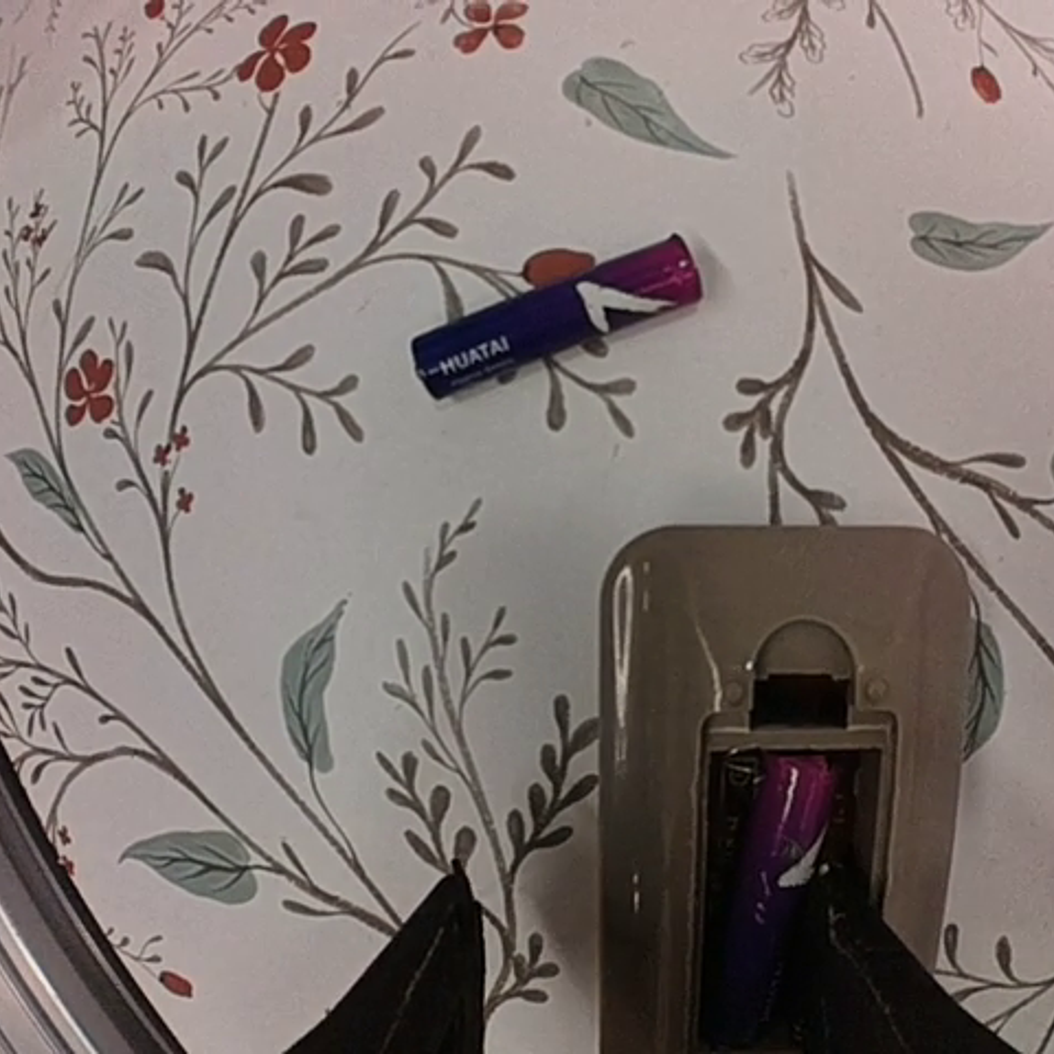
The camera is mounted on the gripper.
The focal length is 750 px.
**Question:** What's the real length of the loose battery located at x=556, y=317, longest dimension in mm?
**Answer:** My estimate is 42 mm.

**Question:** Report the depth value at the loose battery located at x=556, y=317. In mm, please.
**Answer:** Approximately 103 mm.

